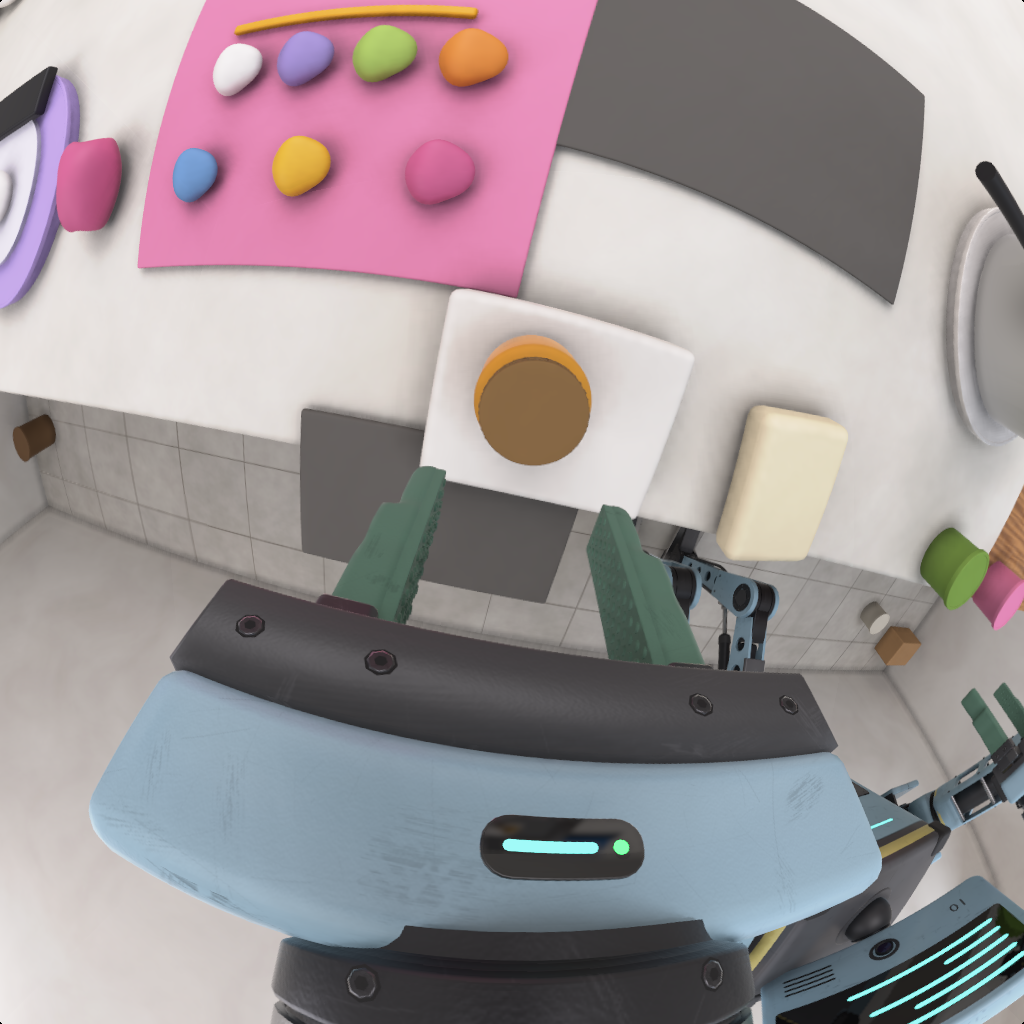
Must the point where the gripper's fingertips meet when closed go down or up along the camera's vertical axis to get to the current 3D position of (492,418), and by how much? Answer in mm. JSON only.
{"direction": "up", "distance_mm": 54}

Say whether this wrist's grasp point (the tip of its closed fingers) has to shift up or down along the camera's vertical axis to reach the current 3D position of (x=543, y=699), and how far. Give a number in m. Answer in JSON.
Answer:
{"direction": "down", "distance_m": 0.027}

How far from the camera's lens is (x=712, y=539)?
1.345 metres

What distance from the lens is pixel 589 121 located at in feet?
0.865

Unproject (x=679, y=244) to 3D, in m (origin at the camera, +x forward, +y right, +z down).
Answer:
(0.323, 0.152, -0.242)

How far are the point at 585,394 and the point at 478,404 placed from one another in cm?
6.8

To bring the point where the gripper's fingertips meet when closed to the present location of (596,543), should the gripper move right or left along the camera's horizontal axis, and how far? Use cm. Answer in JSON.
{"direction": "right", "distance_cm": 2.6}

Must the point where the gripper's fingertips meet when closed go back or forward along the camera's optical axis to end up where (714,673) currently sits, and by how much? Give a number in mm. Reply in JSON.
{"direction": "back", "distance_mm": 84}

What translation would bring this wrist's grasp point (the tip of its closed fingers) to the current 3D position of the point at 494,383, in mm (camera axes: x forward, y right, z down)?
(85, -12, -72)

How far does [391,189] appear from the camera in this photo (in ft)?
0.972

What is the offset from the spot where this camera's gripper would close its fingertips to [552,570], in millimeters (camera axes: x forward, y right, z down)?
(329, 43, 66)

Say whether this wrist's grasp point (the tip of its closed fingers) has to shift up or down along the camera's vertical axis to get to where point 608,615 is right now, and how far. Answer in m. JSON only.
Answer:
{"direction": "down", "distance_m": 0.030}

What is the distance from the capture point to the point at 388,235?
1.043ft

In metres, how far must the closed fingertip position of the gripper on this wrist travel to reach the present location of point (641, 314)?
0.296

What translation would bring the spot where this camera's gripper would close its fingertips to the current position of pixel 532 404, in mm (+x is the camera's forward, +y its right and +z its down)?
(90, 9, -61)

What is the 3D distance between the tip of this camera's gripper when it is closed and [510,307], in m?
0.208

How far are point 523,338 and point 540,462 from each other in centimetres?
9.3

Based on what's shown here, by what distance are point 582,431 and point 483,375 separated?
7.0cm

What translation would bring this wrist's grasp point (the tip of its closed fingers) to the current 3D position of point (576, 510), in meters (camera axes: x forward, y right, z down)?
(0.292, 0.064, -0.001)

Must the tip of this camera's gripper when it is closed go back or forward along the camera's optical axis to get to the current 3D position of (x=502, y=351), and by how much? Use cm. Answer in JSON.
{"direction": "forward", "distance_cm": 10.5}
